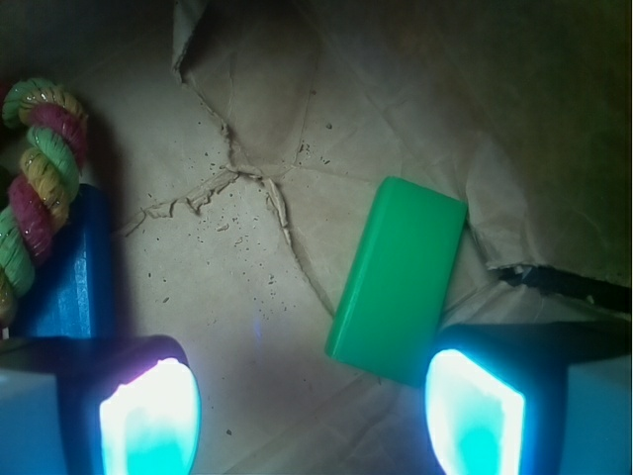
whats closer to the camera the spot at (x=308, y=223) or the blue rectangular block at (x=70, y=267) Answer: The blue rectangular block at (x=70, y=267) is closer to the camera.
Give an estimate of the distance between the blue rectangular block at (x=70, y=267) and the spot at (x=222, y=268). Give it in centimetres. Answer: The distance is about 5.0 centimetres.
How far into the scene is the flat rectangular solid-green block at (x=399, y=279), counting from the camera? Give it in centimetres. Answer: About 11.4 centimetres from the camera.
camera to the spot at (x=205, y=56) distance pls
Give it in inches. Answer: 5.5 inches, roughly.
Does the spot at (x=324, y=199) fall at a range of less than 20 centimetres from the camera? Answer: Yes
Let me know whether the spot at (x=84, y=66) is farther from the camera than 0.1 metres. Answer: Yes
